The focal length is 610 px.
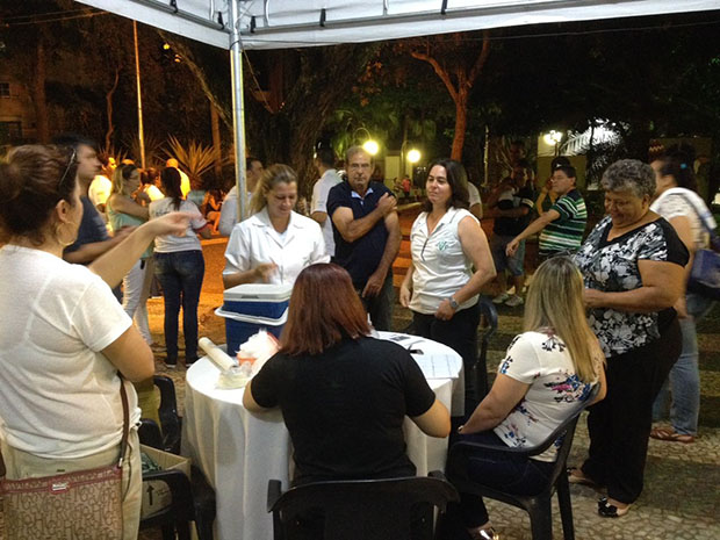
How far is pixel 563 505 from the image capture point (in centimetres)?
275

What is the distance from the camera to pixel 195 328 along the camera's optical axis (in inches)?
220

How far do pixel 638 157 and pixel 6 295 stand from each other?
16.7 metres

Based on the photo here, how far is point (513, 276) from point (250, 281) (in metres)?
5.06

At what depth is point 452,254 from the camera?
358 centimetres

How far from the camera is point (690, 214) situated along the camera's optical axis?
140 inches

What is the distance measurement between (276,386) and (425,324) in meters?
1.83

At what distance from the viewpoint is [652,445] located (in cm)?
394

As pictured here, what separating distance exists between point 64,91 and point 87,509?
92.9ft

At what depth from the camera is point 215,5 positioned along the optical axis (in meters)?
4.12

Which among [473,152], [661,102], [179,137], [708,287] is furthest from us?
[473,152]

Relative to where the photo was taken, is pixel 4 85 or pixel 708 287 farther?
pixel 4 85

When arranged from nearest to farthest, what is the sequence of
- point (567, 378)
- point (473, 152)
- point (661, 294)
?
1. point (567, 378)
2. point (661, 294)
3. point (473, 152)

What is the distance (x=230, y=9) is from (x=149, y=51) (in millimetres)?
21904

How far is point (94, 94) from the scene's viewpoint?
2661 centimetres

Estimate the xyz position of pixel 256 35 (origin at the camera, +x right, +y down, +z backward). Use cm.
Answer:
(-72, -163, -425)

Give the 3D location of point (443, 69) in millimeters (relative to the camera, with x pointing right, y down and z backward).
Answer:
(2304, -5575, -16984)

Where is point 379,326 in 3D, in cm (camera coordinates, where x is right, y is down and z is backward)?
(14, 42, -449)

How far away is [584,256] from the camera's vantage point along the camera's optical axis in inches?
128

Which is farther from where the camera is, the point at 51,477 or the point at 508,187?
the point at 508,187

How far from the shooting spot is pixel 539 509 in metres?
2.40

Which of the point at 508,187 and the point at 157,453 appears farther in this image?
the point at 508,187

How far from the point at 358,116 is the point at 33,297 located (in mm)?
25857
